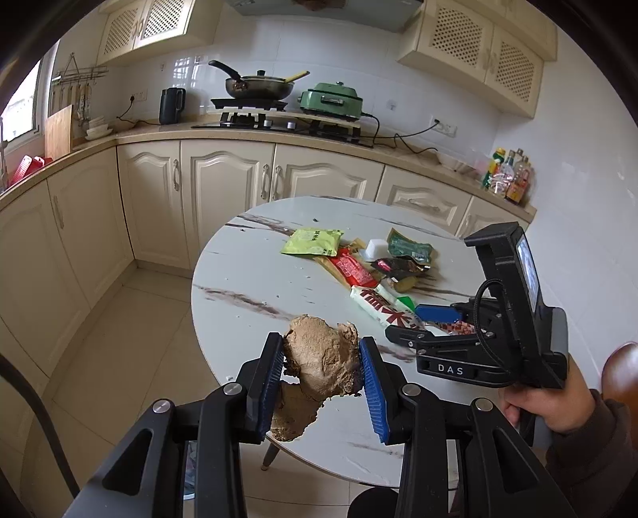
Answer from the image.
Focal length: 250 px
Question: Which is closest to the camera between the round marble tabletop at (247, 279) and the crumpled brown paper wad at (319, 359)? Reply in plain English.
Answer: The crumpled brown paper wad, by the look of it.

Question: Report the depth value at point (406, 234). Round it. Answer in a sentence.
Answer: I'd estimate 60 cm.

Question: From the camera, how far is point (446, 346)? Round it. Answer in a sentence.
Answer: Its depth is about 20 cm.

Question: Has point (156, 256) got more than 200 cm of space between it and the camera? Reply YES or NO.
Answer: NO.

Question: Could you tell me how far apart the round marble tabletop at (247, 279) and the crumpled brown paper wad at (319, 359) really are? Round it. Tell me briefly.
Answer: Approximately 29 cm.

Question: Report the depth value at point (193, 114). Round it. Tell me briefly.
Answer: Close to 119 cm.

